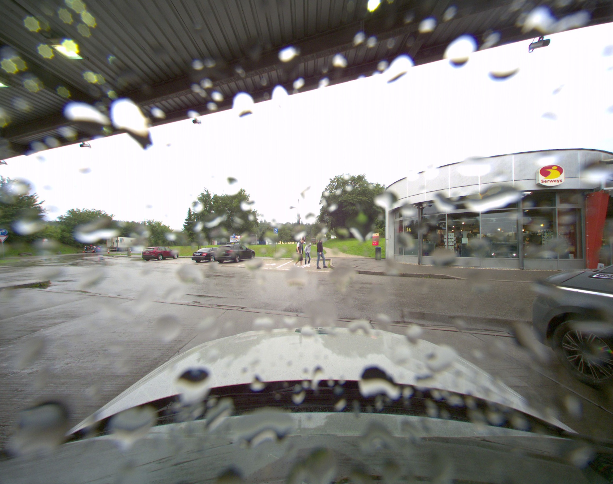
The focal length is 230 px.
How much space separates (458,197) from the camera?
1229cm

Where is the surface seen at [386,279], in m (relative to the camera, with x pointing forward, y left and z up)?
(9.35, -3.07, -1.55)

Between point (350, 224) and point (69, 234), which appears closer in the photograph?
point (350, 224)

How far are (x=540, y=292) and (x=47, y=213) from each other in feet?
223

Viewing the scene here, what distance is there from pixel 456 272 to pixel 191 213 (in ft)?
163

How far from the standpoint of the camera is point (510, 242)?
11311mm

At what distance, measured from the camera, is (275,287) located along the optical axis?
7.88 meters

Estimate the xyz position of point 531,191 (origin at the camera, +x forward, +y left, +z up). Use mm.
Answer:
(10528, -10106, 2218)

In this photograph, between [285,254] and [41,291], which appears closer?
[41,291]

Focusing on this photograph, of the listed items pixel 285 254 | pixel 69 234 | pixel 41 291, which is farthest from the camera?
pixel 69 234

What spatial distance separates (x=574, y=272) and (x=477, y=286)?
5.94 metres

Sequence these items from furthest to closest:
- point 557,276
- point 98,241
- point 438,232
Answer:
point 98,241
point 438,232
point 557,276

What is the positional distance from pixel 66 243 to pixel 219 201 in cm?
3505

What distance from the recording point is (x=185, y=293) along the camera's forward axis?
282 inches

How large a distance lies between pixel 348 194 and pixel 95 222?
207 ft

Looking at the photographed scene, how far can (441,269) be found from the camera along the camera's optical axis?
11.0m

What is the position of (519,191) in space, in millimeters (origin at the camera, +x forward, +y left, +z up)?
(10916, -9930, 2328)

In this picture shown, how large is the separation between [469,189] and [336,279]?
846 centimetres

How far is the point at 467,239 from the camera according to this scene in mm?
14085

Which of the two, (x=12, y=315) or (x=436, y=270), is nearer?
(x=12, y=315)

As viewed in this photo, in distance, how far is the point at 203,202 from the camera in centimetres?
5341

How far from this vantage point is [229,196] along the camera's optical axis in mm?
60007

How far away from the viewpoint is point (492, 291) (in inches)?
274
